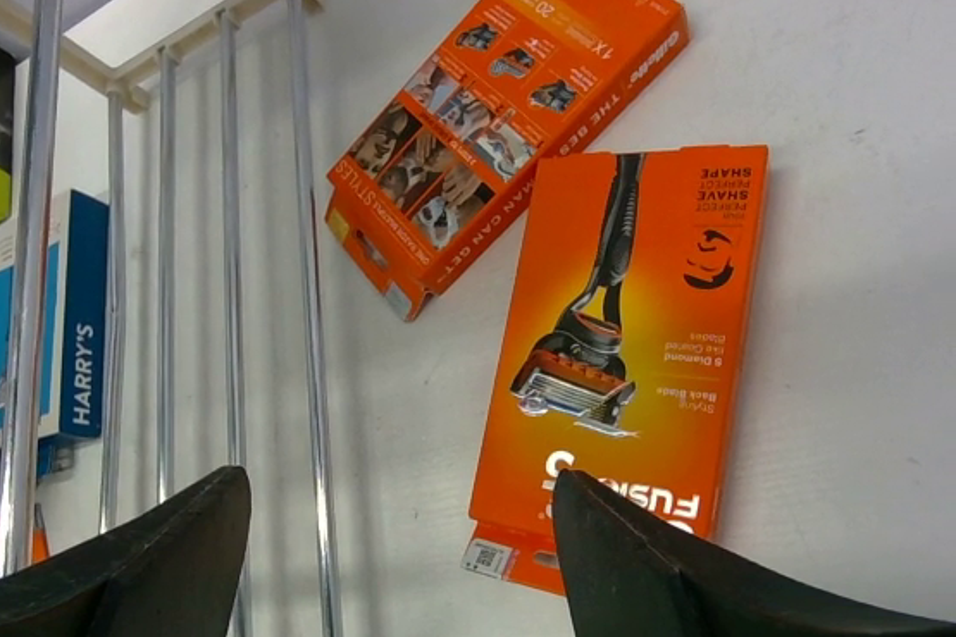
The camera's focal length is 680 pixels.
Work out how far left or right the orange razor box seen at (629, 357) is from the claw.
right 9.7 cm
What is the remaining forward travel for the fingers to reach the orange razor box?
10.8 cm
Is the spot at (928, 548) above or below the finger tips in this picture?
below
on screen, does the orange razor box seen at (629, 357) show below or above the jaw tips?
above
